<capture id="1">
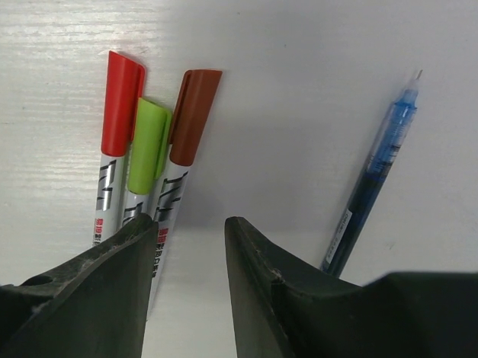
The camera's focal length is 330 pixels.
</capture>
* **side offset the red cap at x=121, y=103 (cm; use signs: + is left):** +2.7
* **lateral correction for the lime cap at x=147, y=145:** left
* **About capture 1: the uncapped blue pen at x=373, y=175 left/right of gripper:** right
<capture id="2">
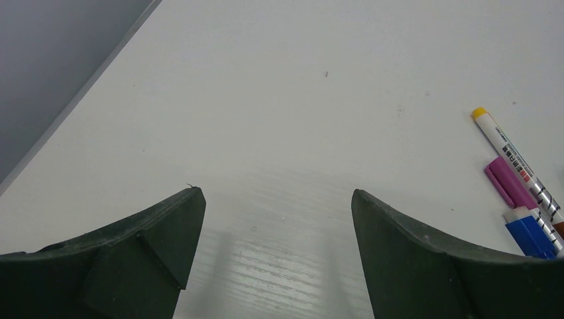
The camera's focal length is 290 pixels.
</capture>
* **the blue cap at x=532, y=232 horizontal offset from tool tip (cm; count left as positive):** -16.5
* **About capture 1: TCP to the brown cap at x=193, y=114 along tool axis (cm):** 2.6
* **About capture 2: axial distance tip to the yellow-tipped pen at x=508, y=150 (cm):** 6.5
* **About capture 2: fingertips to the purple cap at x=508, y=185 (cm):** 17.2
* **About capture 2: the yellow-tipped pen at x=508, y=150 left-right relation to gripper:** right
